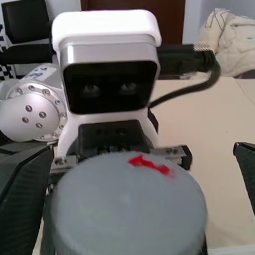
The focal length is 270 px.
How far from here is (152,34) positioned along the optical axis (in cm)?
11.3

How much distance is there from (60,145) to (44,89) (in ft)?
0.257

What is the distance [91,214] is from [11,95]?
0.175 metres

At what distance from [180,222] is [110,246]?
1.9 centimetres

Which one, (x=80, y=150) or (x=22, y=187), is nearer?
(x=22, y=187)

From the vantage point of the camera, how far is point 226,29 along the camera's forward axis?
1114mm

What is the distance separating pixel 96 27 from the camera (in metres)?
0.110

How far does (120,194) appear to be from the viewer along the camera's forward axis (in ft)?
0.246

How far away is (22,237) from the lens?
7.0 cm

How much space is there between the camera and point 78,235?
67mm

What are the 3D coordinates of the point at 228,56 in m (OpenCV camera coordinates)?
(0.404, -0.286, 1.080)

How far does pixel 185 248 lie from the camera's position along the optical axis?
0.211ft

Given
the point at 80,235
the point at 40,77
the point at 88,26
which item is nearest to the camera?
the point at 80,235

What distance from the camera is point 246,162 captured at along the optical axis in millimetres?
95

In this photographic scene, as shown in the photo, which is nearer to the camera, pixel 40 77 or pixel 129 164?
pixel 129 164

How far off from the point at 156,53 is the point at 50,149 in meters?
0.058

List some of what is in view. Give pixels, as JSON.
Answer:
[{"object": "black chair", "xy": [24, 24]}]

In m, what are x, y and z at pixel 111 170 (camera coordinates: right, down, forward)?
(-0.005, 0.013, 0.085)
